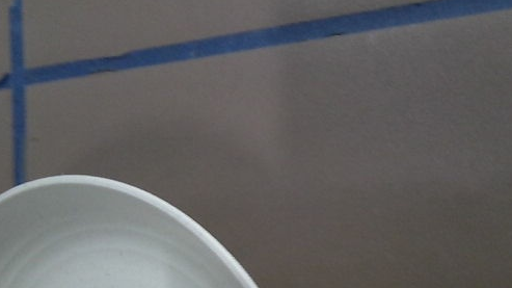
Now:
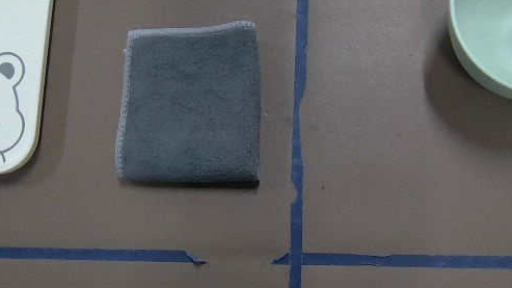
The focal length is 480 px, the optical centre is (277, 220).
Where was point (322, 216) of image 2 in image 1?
[45, 16]
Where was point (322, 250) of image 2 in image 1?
[47, 61]
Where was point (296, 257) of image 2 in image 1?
[18, 76]
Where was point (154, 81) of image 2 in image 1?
out of view
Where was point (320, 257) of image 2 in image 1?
[45, 71]
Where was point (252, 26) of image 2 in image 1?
out of view
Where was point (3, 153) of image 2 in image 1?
out of view
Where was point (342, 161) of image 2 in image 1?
out of view
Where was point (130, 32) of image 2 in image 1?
out of view
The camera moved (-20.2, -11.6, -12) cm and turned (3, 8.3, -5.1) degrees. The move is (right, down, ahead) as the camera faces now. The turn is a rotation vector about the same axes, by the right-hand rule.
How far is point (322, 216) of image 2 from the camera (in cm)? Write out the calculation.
In image 1: (45, 16)
Lens distortion: small
Corrected for the turn = (45, 16) rotated by (-3, -8.3, 5.1) degrees = (-21, 6)
Parallax in x = -21 − 322 = -343 px
Pixels from centre = -21 − 277 = -298 px
Depth = (focal length × move right − pixels from centre × move ahead) ÷ parallax = (480 × (-20.2) − (-298) × (-12)) ÷ (-343) = (-9696 − 3576) ÷ (-343) = -13272 ÷ (-343) = 38.7 cm
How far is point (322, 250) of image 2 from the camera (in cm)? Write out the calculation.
In image 1: (47, 61)
Lens distortion: small
Corrected for the turn = (47, 61) rotated by (-3, -8.3, 5.1) degrees = (-25, 52)
Parallax in x = -25 − 322 = -347 px
Pixels from centre = -25 − 277 = -302 px
Depth = (focal length × move right − pixels from centre × move ahead) ÷ parallax = (480 × (-20.2) − (-302) × (-12)) ÷ (-347) = (-9696 − 3624) ÷ (-347) = -13320 ÷ (-347) = 38.4 cm
